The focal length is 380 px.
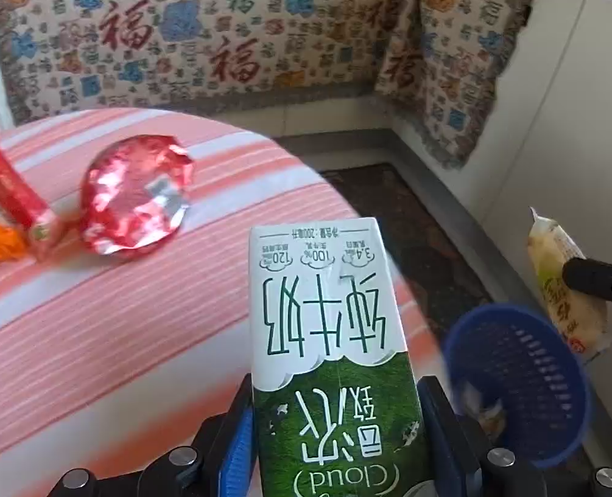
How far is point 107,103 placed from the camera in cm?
76.1

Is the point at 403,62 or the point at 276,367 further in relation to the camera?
the point at 403,62

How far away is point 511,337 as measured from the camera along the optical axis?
549mm

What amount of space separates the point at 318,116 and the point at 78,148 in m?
0.80

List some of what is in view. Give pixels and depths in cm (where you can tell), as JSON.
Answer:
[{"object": "striped round table", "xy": [8, 373]}, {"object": "red crumpled wrapper", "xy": [133, 199], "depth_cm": 22.6}, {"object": "blue basket", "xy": [519, 379]}, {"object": "red tube-like wrapper", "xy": [8, 185]}]

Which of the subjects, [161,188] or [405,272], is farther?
[405,272]

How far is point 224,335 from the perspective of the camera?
0.21m

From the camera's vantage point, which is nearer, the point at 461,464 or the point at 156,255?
the point at 461,464

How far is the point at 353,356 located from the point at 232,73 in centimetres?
88.9

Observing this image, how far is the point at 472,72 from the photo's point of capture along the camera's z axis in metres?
0.74

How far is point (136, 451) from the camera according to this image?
157 millimetres

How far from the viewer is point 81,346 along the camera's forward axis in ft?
0.64

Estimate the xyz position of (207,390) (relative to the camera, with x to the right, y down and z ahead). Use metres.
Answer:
(-0.053, 0.073, 0.185)

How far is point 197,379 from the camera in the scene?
18.9cm

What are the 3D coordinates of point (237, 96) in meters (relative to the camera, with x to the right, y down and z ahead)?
(-0.175, -0.386, 0.897)

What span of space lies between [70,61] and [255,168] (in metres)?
0.68

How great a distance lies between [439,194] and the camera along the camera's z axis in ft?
3.46
